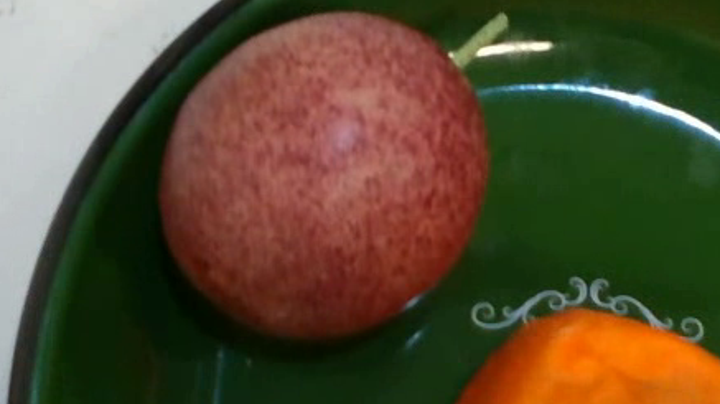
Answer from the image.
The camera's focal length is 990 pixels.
1. What width must the gripper clear to close on the speckled red fruit? Use a full sentence.
The true width of the speckled red fruit is 6.6 cm.
2. how far the glossy green plate located at x=696, y=137 from the speckled red fruit located at x=327, y=169
Use a full sentence.
The glossy green plate and the speckled red fruit are 10.7 cm apart.
3. Give the depth of the speckled red fruit relative to the camera. Use a full sentence.
The speckled red fruit appears at a camera distance of 17.4 cm.
4. How far off is the glossy green plate from whoever took this picture? Use a full sentence.
Seen from the camera, the glossy green plate lies at a depth of 24.1 cm.
